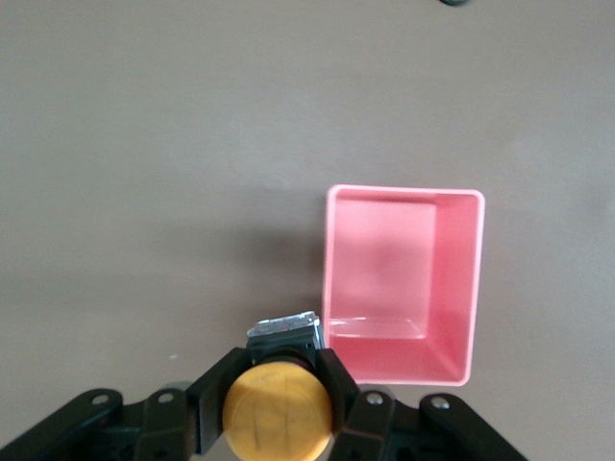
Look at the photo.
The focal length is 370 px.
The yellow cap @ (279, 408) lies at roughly 12.0 cm from the camera.
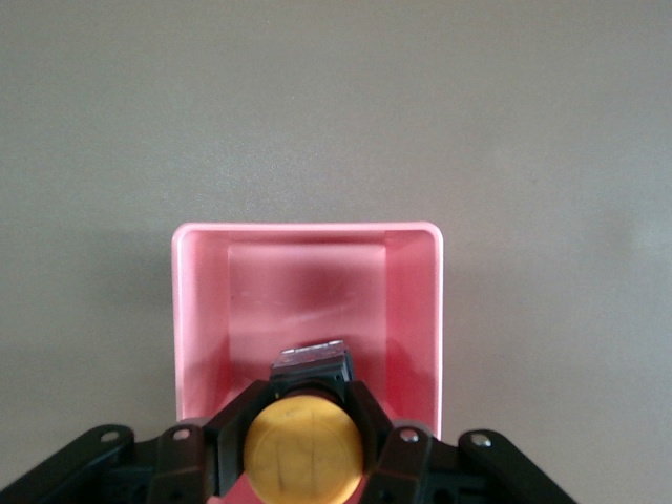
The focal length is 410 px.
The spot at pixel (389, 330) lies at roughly 23.5 cm from the camera.
